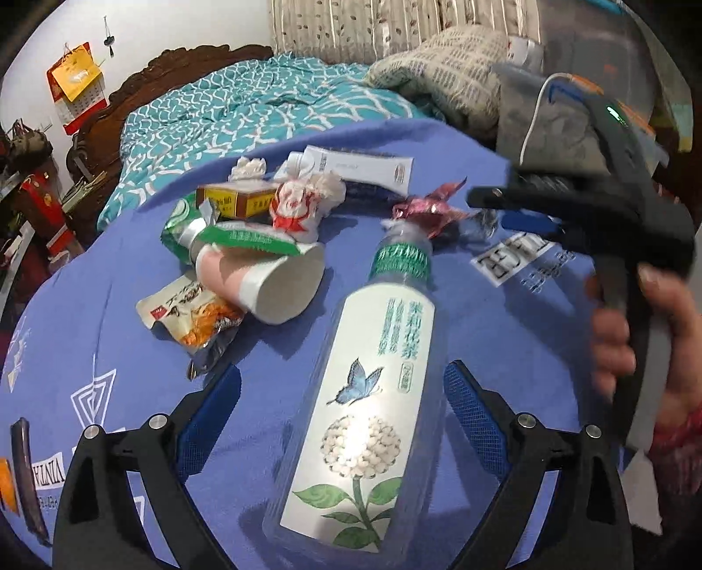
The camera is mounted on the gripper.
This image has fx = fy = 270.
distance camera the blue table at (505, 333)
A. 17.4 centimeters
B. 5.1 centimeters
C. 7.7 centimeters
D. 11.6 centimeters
A. 17.4 centimeters
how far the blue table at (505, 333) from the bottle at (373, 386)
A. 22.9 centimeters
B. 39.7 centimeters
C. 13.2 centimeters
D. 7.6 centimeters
C. 13.2 centimeters
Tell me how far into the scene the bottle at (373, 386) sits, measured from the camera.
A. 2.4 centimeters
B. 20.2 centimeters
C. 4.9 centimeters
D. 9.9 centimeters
D. 9.9 centimeters
